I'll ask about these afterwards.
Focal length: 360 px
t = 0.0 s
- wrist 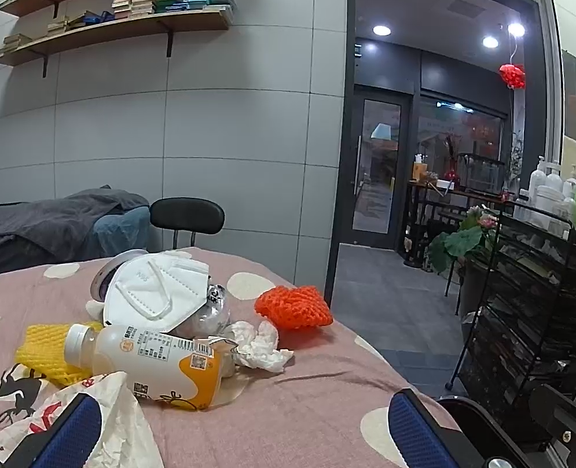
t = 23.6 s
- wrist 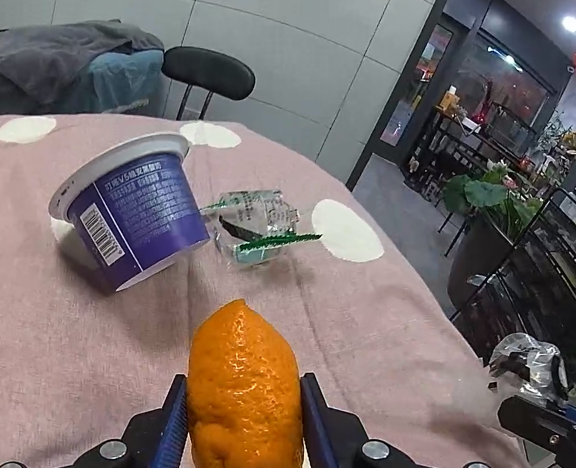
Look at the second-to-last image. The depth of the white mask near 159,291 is 36.9 cm.
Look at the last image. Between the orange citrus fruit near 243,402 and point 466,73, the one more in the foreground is the orange citrus fruit near 243,402.
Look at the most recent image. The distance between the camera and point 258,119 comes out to 123.7 cm.
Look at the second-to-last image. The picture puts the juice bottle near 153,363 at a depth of 25.9 cm.
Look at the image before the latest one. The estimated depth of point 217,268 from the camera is 54.0 cm.
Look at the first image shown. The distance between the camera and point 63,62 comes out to 135.4 cm.
